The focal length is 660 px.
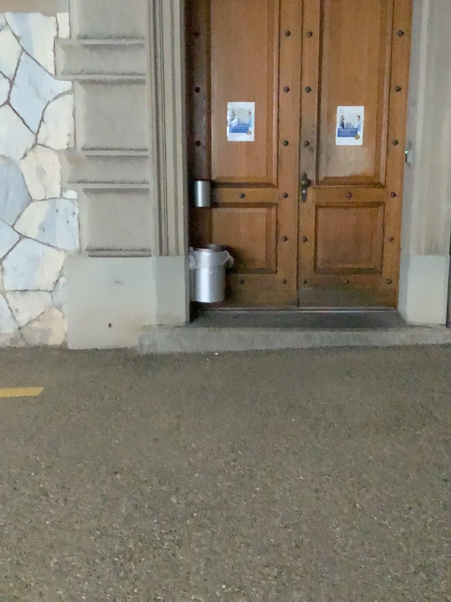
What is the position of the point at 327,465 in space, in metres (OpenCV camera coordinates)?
(0.50, 0.80, 3.27)

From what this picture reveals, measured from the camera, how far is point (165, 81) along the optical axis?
184 inches

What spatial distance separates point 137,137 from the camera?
4.80 m

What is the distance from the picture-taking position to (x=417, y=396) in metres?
4.02

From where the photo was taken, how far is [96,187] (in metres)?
4.96

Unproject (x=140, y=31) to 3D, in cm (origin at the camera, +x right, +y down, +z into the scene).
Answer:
(-62, -196, 473)

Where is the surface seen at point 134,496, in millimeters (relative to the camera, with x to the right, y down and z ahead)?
(-414, 885, 3057)

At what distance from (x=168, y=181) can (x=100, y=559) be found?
115 inches

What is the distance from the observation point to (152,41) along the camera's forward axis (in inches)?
182

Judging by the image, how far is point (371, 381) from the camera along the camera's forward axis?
4300 mm

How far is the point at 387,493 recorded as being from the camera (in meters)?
3.00

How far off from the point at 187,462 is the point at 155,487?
0.87 ft

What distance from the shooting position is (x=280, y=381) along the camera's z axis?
436 cm

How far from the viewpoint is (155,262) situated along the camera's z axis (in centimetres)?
497

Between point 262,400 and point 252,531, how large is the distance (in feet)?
4.49
